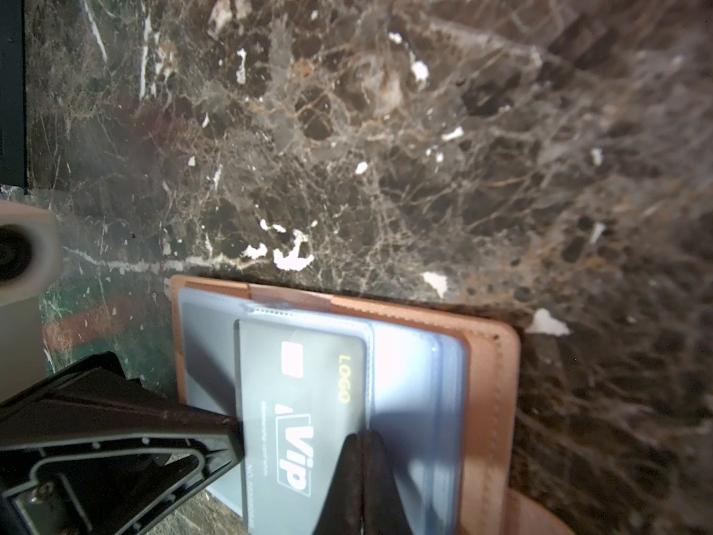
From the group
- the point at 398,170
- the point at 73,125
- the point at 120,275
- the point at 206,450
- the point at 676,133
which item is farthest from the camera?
the point at 73,125

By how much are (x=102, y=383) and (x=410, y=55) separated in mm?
170

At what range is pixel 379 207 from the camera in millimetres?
94

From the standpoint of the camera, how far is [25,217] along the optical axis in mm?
114

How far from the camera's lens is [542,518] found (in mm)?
74

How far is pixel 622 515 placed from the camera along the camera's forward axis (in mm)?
65

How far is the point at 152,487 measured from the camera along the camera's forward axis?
12.7cm

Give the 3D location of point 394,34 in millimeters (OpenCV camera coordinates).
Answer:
(11, -62, 87)

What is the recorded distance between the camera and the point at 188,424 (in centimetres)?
11.6

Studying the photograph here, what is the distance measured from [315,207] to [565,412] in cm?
9.1

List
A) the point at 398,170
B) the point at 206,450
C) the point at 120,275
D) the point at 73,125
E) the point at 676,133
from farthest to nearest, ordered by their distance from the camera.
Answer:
1. the point at 73,125
2. the point at 120,275
3. the point at 206,450
4. the point at 398,170
5. the point at 676,133

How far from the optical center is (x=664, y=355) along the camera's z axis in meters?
0.06

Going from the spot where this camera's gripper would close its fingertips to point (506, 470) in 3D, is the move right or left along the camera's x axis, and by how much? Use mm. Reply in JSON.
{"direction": "right", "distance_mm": 37}

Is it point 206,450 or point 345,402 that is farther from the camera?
point 206,450

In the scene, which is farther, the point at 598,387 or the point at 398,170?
the point at 398,170

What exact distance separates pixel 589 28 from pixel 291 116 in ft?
0.29

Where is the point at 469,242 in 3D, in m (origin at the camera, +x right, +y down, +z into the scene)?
(0.030, -0.006, 0.079)

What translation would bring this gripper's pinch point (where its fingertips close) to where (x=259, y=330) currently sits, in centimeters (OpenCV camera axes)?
(-4.0, -3.0, 2.3)

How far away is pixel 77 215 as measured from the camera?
25.0 centimetres

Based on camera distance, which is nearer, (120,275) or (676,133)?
(676,133)

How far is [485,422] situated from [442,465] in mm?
17

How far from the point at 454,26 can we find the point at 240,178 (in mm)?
94

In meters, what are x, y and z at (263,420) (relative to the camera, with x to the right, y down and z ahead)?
(-0.036, 0.056, 0.117)

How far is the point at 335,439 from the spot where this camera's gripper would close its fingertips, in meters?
0.01

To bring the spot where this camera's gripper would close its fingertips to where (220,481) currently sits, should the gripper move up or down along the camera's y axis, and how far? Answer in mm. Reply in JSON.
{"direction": "down", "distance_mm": 43}

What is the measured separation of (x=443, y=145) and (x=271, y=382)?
0.317ft

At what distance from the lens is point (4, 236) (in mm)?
110
